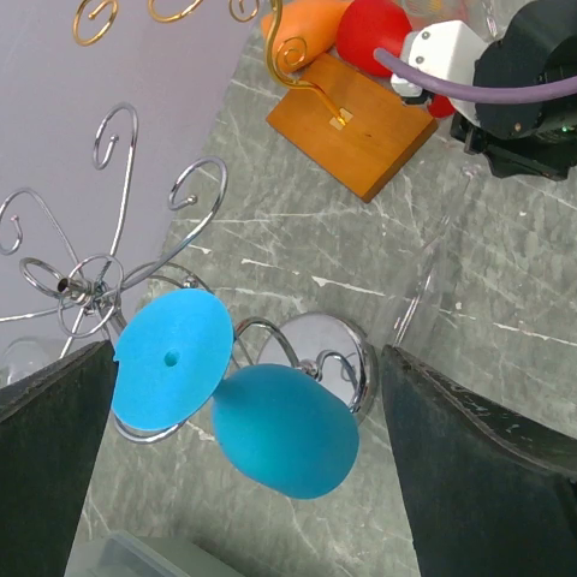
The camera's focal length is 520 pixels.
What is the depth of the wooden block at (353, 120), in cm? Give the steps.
Physical size ~ 11.8 cm
Opposite edges: (318, 163), (381, 86)
Size in the image = sqrt((381 - 318)**2 + (163 - 86)**2) = 99 px
Distance from the camera = focal length * physical size / size in the image = 520 * 11.8 / 99 = 62.0 cm
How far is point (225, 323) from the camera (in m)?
0.249
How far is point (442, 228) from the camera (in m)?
0.559
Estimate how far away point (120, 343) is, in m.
0.276
